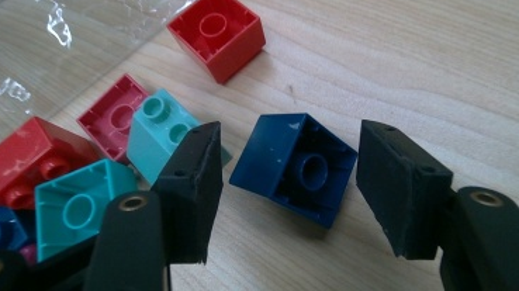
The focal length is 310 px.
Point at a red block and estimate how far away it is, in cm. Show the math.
Pixel: (217, 30)
Endpoints: (192, 5), (248, 60)
Size in pixels = √((248 - 192)² + (60 - 5)²) = 78 px
Real size ≈ 3.6 cm
Depth = focal length × real size / size in pixels = 310 × 3.6 / 78 = 14.3 cm
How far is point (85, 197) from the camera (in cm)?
11.7
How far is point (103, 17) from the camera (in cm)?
17.9
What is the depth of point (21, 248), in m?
0.12
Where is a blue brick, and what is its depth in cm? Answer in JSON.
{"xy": [293, 167], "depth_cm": 10.6}
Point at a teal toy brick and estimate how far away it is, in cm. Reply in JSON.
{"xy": [73, 196], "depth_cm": 12.6}
